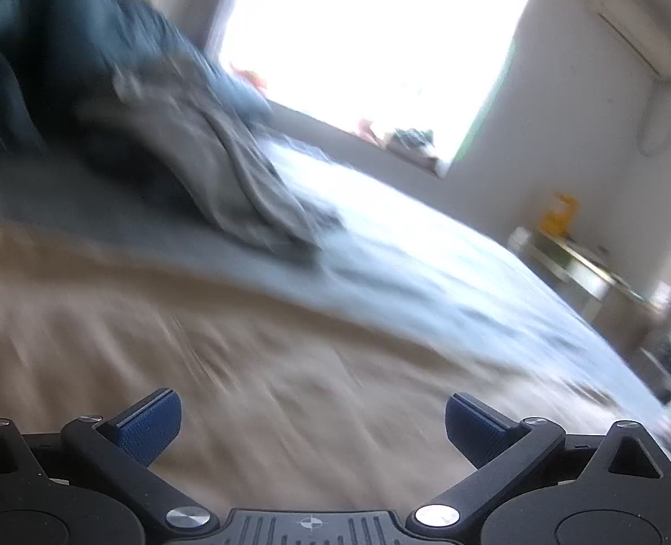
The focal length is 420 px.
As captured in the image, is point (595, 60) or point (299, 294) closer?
point (299, 294)

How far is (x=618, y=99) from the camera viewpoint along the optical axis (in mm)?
2065

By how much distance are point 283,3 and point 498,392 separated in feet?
8.03

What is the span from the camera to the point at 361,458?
0.23 metres

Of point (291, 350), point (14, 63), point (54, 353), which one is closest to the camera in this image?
point (54, 353)

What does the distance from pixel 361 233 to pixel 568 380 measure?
44.2 centimetres

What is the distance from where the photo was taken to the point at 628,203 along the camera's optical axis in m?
2.17

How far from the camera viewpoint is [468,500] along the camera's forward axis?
0.209 ft

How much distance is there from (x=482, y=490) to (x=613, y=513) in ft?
0.08

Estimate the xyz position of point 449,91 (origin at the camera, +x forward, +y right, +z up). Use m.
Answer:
(2.446, 0.730, 1.152)

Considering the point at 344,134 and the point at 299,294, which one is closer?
the point at 299,294

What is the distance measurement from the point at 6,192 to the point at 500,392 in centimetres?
55.6

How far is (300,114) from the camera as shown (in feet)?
7.20

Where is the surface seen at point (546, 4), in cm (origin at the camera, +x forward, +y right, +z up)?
(189.6, 126.1, 159.8)

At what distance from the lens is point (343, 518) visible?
0.191 ft

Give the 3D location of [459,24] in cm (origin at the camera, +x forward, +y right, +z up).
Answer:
(227.6, 80.4, 158.3)

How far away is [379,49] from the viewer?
7.628ft

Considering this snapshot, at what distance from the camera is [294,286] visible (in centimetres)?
45.0

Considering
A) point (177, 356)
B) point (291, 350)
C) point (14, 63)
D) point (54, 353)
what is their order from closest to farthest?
point (54, 353)
point (177, 356)
point (291, 350)
point (14, 63)

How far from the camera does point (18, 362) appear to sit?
6.48 inches

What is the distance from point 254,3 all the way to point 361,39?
0.67m

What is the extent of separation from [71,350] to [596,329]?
214.6 centimetres
